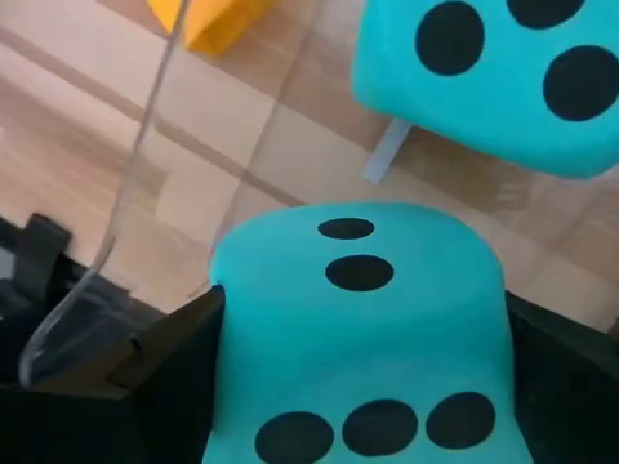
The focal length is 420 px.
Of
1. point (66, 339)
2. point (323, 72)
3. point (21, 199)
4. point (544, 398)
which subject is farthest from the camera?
point (66, 339)

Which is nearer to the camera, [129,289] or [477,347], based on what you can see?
[477,347]

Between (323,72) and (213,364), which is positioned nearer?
(213,364)

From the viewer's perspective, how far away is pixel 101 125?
0.745ft

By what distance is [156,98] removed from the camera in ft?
0.706

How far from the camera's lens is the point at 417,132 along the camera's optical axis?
18.8 cm

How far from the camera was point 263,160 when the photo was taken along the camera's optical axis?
0.211 metres

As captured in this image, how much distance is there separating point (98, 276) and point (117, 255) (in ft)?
0.070

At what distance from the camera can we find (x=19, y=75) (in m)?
0.230

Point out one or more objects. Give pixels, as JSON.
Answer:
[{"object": "teal die", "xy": [359, 337]}]

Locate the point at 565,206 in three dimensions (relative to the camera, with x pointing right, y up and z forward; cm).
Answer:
(11.4, 1.1, 18.2)

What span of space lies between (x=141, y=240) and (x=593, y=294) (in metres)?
0.235

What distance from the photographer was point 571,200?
181 millimetres

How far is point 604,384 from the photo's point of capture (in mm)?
64

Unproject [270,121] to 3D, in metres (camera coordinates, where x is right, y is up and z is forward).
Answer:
(-0.019, 0.053, 0.204)

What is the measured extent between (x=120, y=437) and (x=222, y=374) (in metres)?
0.029

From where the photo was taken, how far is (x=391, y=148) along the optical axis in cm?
19.4

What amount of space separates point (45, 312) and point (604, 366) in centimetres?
29.9
